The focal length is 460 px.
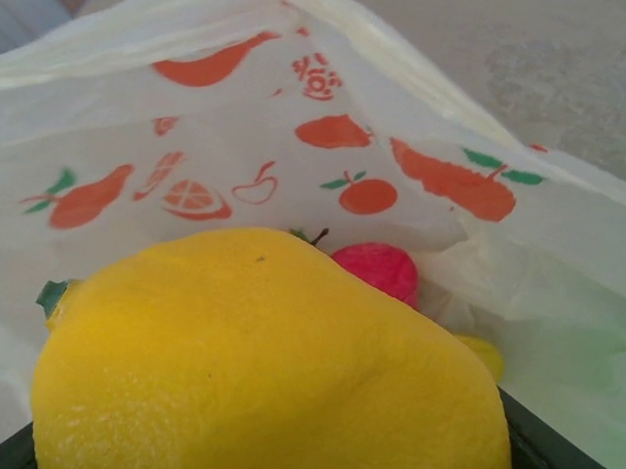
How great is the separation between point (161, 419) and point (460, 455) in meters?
0.045

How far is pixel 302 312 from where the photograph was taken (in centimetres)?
7.4

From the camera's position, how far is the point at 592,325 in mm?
336

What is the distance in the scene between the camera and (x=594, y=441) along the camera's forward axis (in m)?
0.314

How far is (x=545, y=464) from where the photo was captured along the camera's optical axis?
0.226 ft

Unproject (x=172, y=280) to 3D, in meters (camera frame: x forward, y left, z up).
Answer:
(0.077, 0.024, -0.008)

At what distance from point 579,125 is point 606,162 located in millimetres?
38

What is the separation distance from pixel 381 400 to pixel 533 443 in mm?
24

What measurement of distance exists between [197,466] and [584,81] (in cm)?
44.2

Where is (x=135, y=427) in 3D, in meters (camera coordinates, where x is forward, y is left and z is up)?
(0.063, 0.025, -0.027)

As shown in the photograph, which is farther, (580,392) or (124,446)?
(580,392)

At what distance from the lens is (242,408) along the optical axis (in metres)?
0.065

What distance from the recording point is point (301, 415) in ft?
0.220

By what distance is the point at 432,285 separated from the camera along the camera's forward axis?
364mm

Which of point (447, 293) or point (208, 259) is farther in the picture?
point (447, 293)

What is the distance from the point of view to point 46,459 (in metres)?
0.065

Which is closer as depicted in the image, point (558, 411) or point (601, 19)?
point (558, 411)

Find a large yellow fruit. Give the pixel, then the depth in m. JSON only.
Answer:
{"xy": [265, 382], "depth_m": 0.066}
